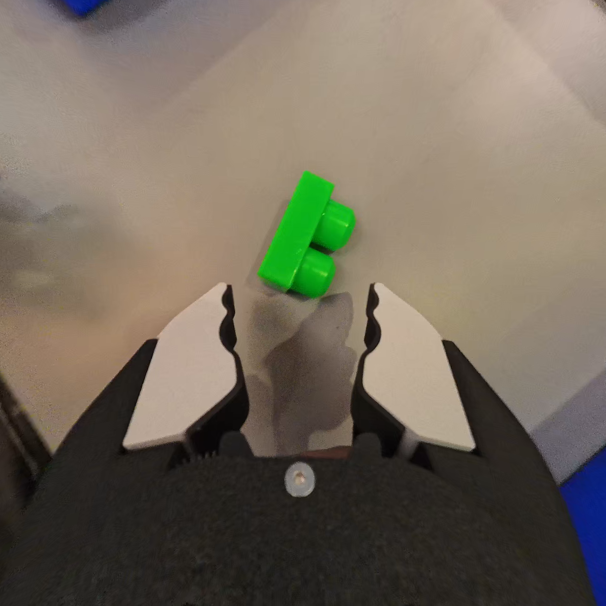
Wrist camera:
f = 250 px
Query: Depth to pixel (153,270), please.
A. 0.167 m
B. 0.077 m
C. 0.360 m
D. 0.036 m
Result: A
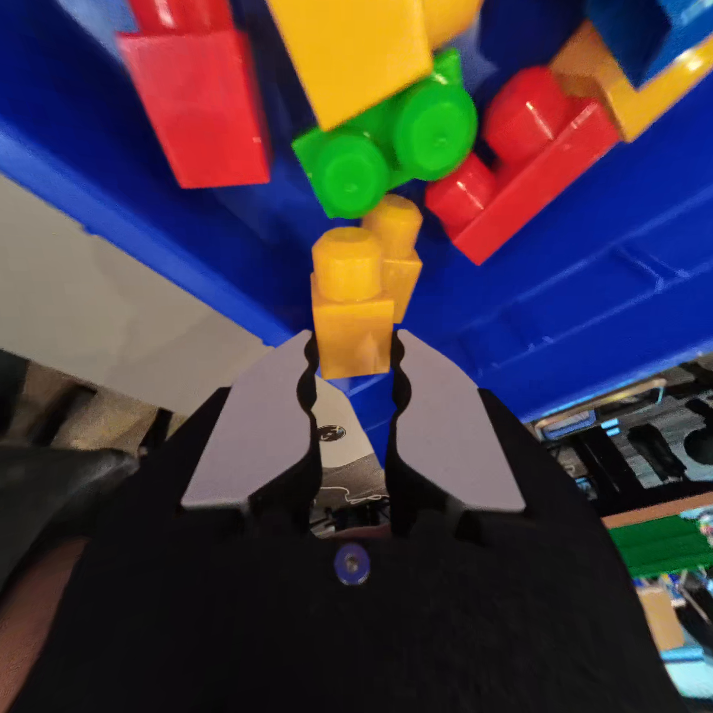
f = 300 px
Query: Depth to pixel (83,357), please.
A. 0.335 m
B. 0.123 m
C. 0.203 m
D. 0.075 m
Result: C
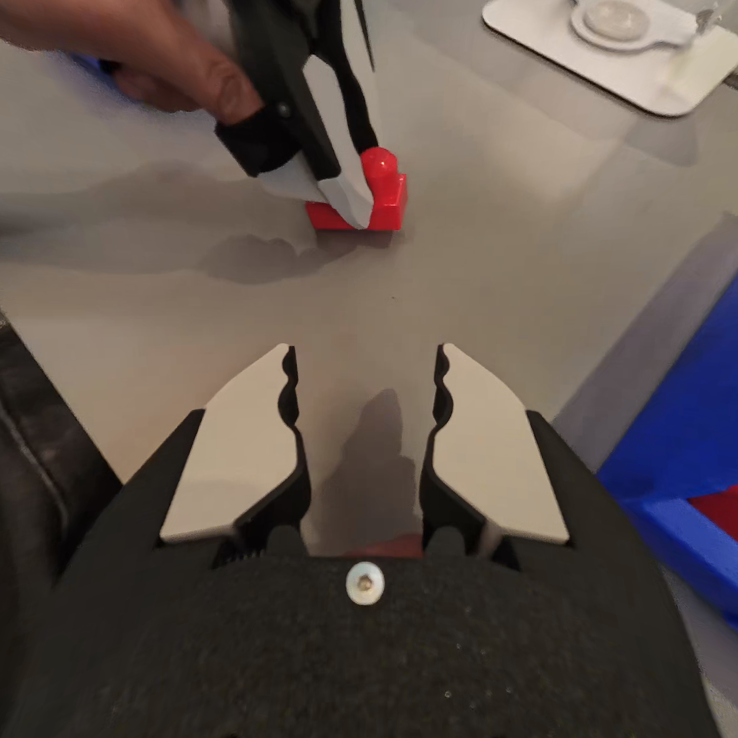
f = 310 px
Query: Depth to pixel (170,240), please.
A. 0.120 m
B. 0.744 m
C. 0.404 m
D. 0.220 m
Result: D
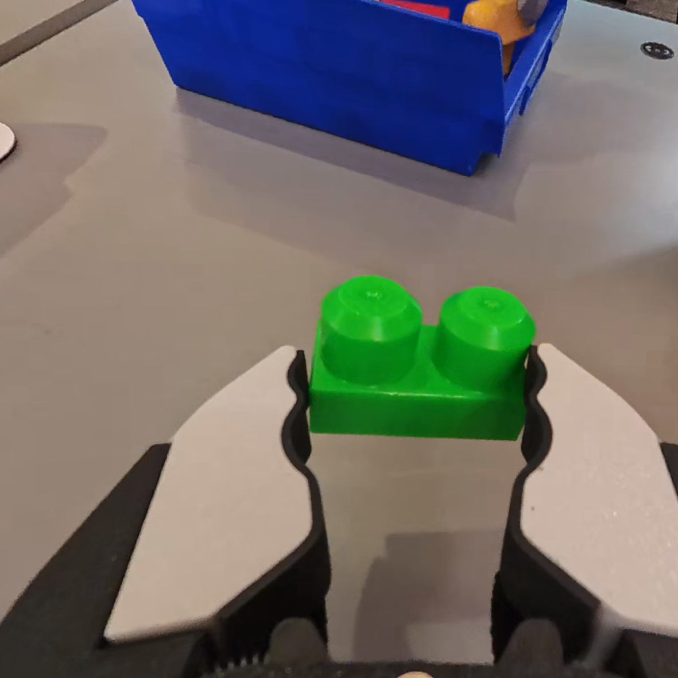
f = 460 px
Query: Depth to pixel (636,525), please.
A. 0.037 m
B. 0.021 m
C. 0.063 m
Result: C
